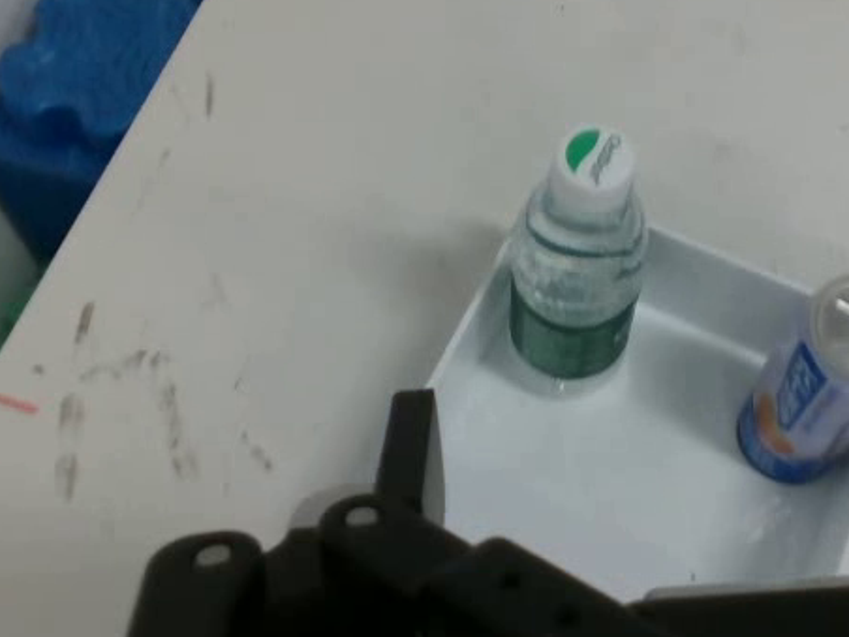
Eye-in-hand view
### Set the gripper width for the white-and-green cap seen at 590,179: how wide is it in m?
0.032 m.

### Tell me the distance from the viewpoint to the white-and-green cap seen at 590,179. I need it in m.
0.426 m.

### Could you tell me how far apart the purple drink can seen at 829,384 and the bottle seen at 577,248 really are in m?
0.118 m.

